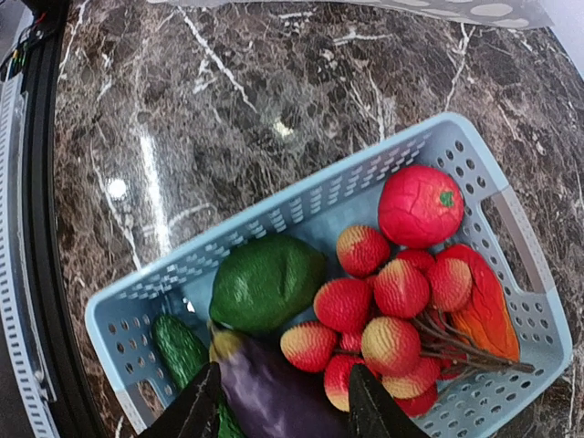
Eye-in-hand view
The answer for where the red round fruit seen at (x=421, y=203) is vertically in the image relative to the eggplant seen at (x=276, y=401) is up.
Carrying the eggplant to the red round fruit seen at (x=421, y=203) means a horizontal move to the right in the frame.
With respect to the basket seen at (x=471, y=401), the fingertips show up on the left side of the frame.
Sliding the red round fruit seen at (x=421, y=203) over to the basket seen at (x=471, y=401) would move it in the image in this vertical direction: down.
